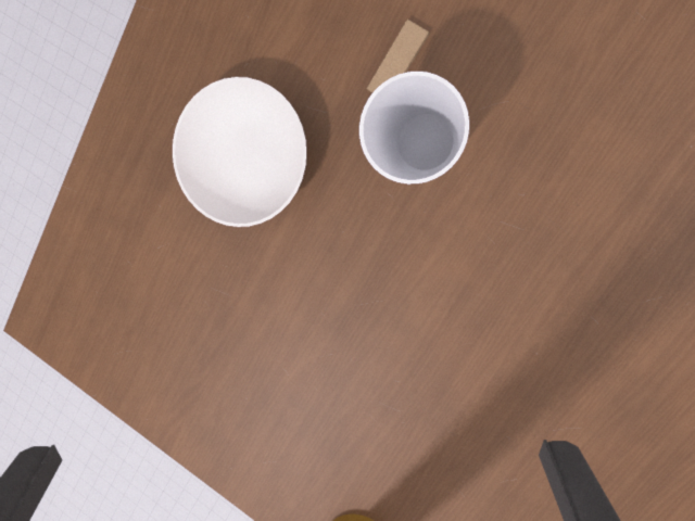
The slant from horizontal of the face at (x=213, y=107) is 50 degrees.
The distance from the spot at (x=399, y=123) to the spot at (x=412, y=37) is 3 in.
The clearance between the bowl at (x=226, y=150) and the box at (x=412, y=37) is 3 in.
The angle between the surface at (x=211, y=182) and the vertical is 49 degrees.
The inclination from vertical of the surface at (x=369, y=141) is 8 degrees.
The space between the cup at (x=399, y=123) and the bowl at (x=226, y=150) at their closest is 3 in.
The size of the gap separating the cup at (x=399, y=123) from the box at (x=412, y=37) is 1 in.
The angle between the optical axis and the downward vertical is 16 degrees.
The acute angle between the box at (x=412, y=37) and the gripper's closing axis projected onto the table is 57 degrees.
